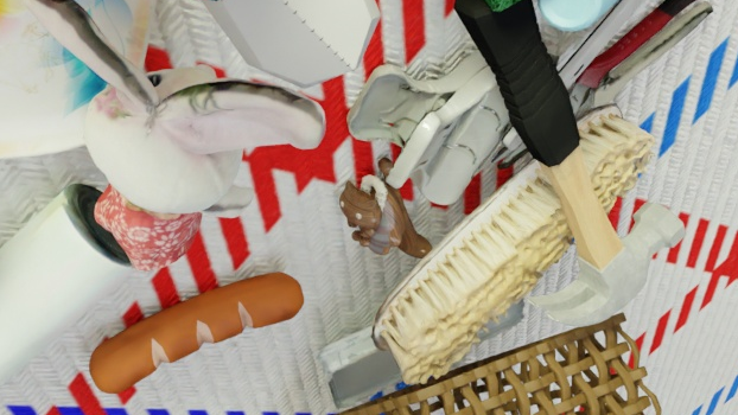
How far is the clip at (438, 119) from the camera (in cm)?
74.7
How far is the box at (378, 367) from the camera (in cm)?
96.7
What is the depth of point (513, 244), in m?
0.814
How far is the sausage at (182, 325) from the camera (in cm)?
80.1
